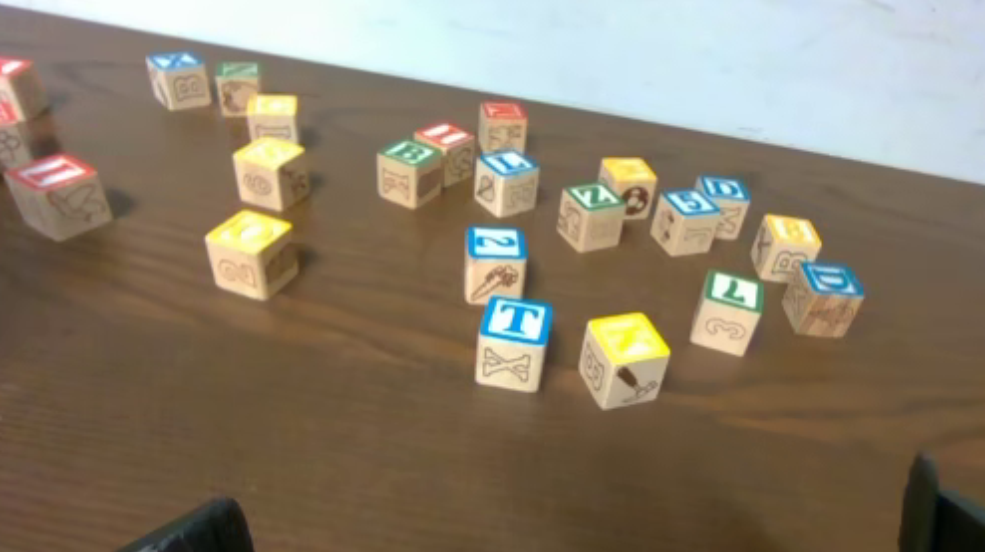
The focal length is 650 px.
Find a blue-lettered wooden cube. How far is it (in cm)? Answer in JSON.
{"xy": [511, 331], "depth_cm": 28.2}
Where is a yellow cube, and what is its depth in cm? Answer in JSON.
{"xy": [250, 252], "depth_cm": 30.4}
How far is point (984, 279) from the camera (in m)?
0.434
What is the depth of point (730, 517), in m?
0.261
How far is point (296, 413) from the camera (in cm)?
27.2
